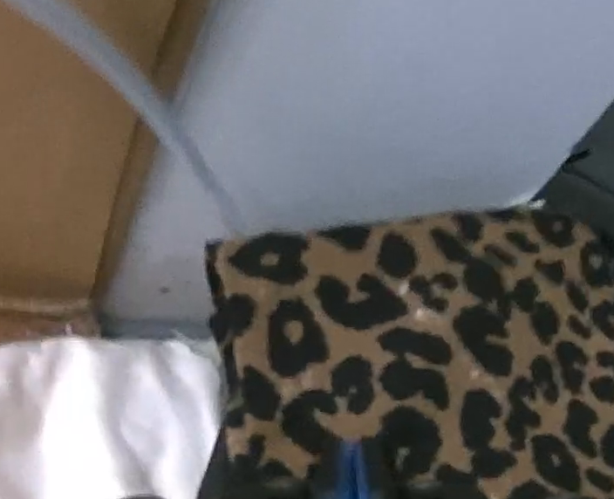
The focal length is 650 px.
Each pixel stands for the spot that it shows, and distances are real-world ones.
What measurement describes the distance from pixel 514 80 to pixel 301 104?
0.084 meters

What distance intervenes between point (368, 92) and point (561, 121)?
0.318 feet

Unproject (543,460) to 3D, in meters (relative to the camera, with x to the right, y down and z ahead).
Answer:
(0.070, 0.062, 0.175)

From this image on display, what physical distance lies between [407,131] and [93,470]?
164 mm

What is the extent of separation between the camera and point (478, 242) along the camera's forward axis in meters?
0.233

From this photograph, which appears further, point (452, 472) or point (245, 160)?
point (245, 160)

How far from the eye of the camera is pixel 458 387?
182 millimetres

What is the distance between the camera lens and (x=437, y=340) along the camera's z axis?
7.57 inches

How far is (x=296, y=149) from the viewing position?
0.770 ft

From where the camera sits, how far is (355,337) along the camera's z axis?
183 millimetres

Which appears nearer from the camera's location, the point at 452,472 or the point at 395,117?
the point at 452,472

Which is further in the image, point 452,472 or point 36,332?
point 36,332

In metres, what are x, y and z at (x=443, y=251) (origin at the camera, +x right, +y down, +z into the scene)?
(0.048, 0.001, 0.224)

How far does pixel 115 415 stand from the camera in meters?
0.207

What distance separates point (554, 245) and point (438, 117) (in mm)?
70

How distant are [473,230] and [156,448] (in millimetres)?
138

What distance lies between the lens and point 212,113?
8.31 inches

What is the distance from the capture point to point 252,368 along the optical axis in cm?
16.1

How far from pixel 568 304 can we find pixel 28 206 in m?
0.198

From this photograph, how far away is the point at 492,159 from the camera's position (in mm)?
268

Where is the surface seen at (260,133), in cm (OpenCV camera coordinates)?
(-1.6, -4.1, 22.3)
